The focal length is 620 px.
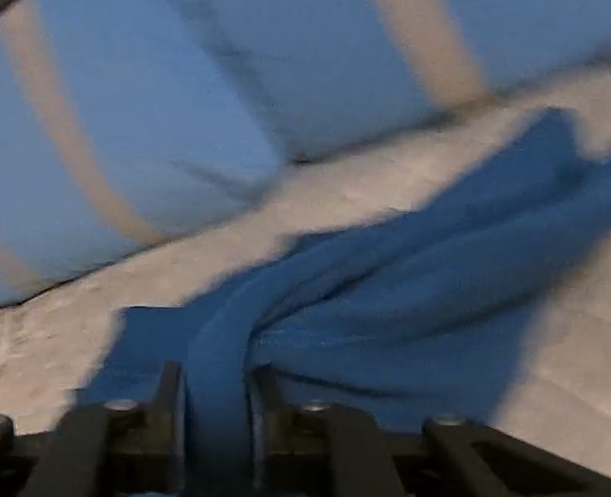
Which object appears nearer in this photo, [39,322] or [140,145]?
[140,145]

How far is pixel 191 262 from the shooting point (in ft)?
2.02

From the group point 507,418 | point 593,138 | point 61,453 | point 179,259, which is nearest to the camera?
point 61,453

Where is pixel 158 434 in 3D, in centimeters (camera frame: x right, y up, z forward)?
(-2.3, -3.0, 9.4)

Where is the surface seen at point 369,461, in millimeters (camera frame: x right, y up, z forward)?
(9, -29, 80)

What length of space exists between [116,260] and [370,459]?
0.67 metres

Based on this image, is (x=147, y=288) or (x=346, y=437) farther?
(x=147, y=288)

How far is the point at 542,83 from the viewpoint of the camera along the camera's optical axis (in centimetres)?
45.8

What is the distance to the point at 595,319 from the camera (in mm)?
317

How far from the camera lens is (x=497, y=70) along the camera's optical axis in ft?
1.50

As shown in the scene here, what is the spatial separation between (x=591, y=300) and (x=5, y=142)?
594mm

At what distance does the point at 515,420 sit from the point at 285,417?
0.783ft

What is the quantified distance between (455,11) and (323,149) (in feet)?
0.62

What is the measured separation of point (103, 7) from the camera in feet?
1.76

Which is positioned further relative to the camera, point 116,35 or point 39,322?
point 39,322

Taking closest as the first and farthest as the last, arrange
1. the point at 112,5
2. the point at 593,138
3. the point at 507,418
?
1. the point at 507,418
2. the point at 593,138
3. the point at 112,5

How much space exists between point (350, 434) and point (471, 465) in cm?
1.9

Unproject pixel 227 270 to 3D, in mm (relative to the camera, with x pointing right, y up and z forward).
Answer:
(-72, -21, 570)

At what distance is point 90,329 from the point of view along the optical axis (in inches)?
25.85

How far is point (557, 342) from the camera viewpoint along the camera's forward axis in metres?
0.32

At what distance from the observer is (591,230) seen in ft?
0.96

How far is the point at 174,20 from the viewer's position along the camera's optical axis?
0.53 meters

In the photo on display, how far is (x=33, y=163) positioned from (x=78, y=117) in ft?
0.29
